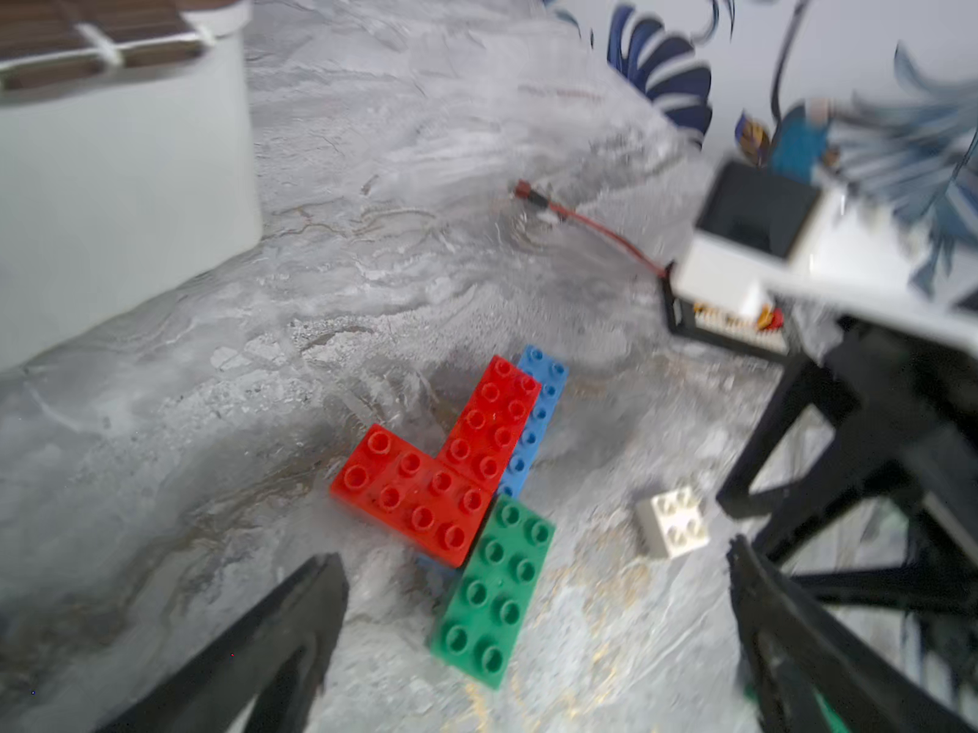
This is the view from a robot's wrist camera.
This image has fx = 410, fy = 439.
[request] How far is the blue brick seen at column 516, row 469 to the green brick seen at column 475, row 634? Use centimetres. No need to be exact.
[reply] Estimated: 7 cm.
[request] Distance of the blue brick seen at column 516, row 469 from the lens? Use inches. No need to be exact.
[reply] I'd estimate 8 in.
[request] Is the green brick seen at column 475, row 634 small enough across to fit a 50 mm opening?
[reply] yes
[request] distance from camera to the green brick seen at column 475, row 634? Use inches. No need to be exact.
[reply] It's roughly 6 in from the lens.
